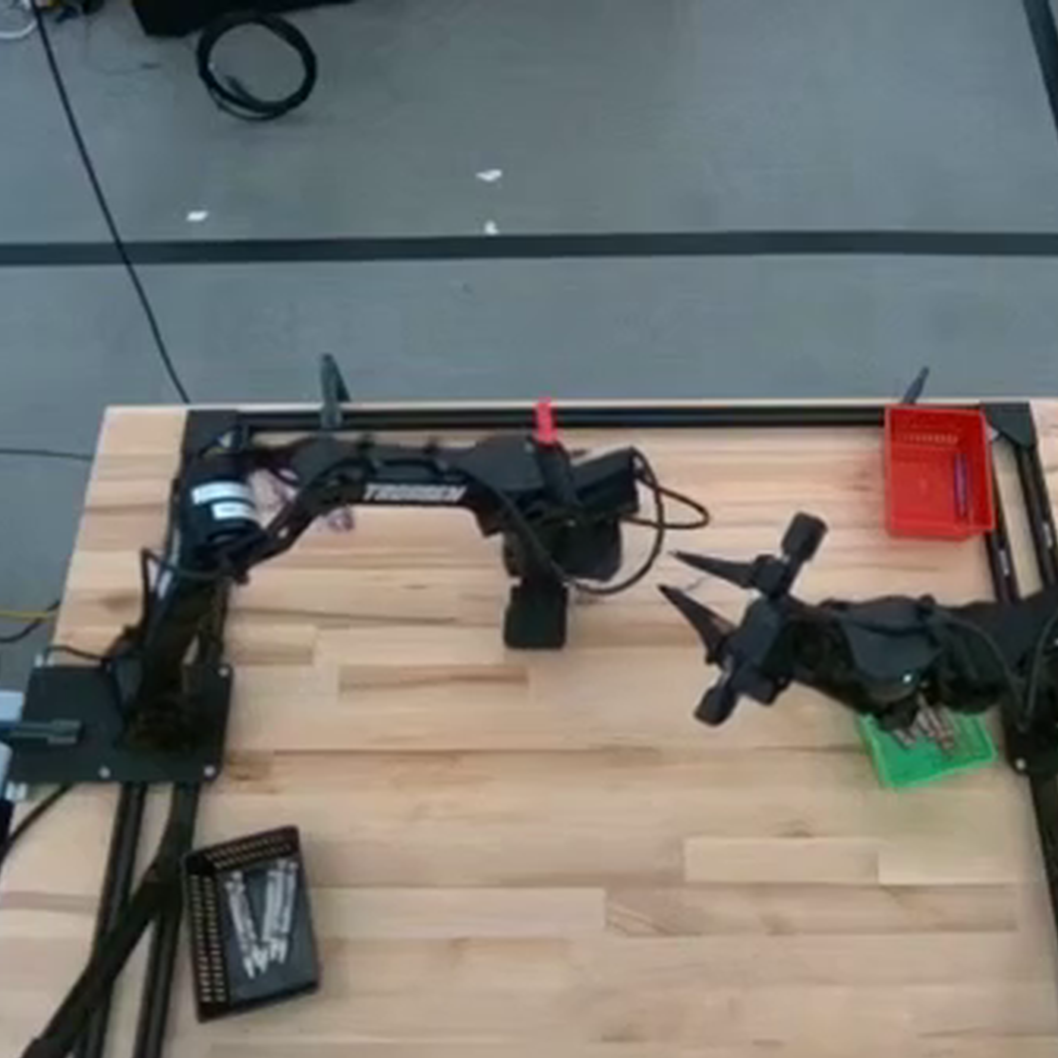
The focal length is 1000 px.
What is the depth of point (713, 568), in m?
0.80
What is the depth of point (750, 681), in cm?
72.1
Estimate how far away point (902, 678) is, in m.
0.68
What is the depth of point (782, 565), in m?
0.77
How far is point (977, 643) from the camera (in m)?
0.74
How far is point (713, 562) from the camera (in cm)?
79.9
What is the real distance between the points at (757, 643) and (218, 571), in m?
0.41
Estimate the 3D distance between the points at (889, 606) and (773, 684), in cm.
10.1
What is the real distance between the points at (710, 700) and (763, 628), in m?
0.10
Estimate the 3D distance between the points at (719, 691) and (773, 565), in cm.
10.6
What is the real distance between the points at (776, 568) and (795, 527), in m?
0.04
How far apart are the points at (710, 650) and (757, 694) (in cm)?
7.1
